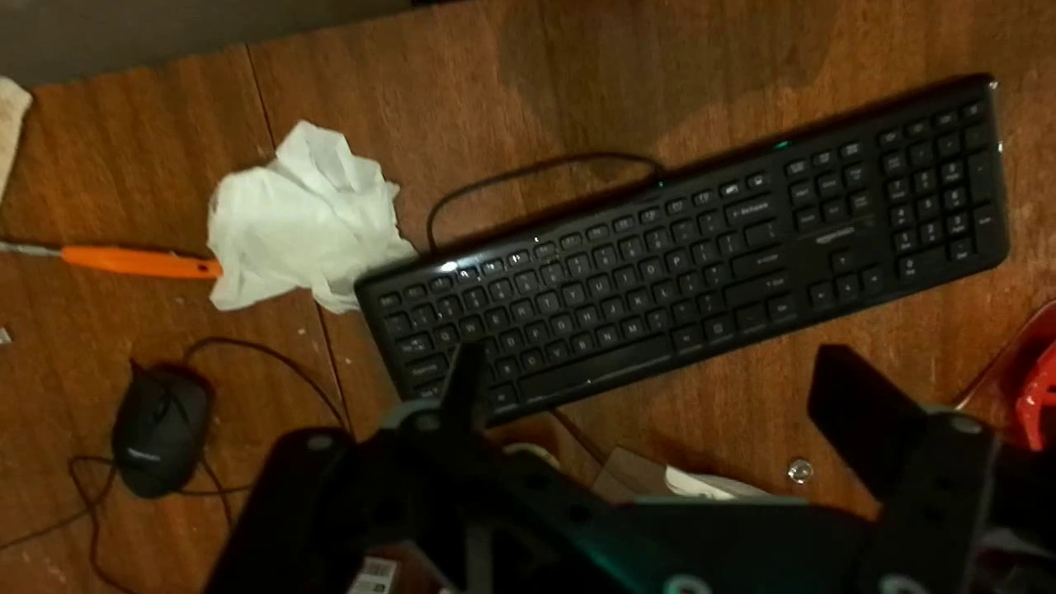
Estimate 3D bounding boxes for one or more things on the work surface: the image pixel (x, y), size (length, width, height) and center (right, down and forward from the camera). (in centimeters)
black computer mouse: [158, 435]; [10.0, 6.1, 2.4]; [-27.0, 9.9, 45.1] cm

